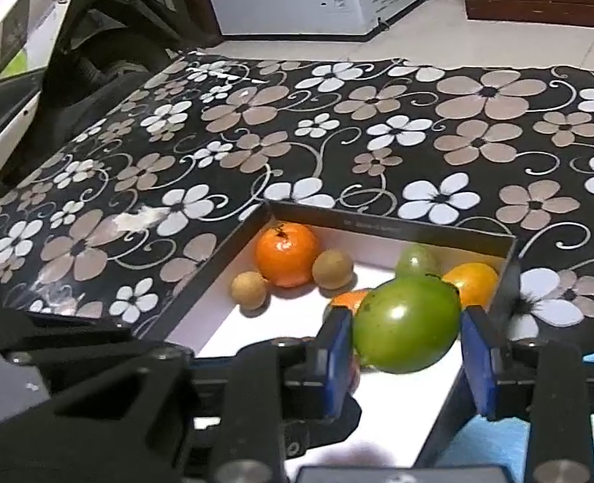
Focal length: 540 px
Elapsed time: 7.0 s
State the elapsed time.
The elapsed time is 7.0 s.

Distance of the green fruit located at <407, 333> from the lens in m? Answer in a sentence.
The distance from the camera to the green fruit located at <407, 333> is 0.139 m.

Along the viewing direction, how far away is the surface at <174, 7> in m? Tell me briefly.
The surface at <174, 7> is at a depth of 2.261 m.

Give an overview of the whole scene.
A robot gripper holds a green, rounded fruit or vegetable above an open box with a white bottom. Several round items, including orange and light brown ones, sit in the box. The box rests on a black cloth with a floral print, and a pale floor is visible in the background.

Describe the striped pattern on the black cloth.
The black cloth isn't striped; it has a pattern of white and brownish flowers with curling stems.

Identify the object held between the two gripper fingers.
It is a shiny green, rounded fruit or vegetable.

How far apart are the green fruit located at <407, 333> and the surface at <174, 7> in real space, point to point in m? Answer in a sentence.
The Euclidean distance from the green fruit located at <407, 333> to the surface at <174, 7> measures 2.449 m.

